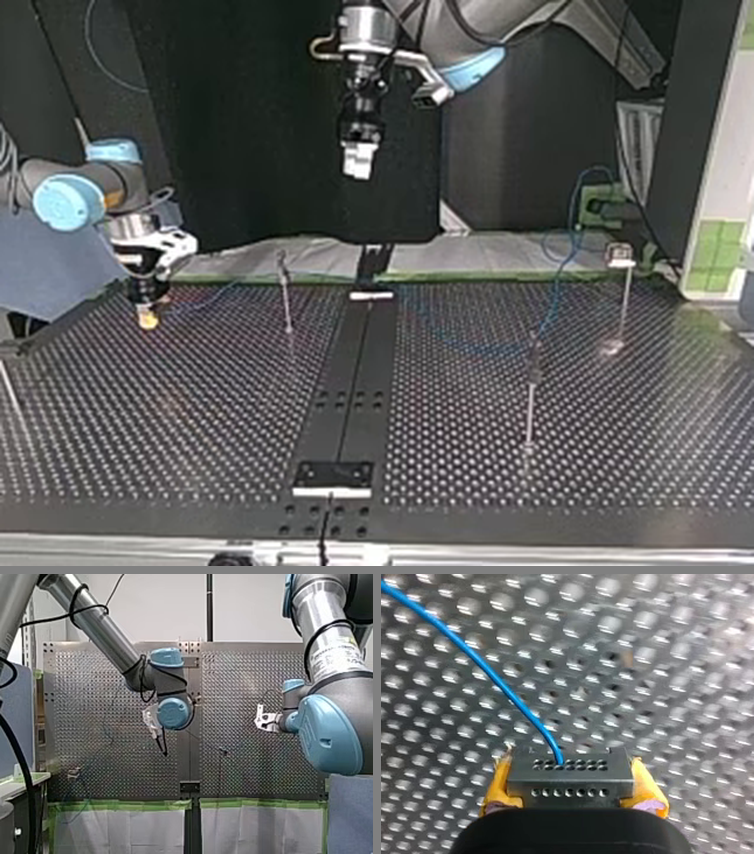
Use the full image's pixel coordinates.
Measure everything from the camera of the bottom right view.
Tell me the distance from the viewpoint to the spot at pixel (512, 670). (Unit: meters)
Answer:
0.221
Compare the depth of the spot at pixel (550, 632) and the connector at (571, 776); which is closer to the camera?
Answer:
connector at (571, 776)
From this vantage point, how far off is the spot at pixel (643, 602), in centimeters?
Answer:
19.6
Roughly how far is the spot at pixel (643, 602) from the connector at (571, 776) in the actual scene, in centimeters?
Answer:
12.0
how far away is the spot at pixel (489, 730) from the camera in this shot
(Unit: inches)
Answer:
9.4
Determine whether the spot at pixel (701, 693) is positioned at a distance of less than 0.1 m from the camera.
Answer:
No.
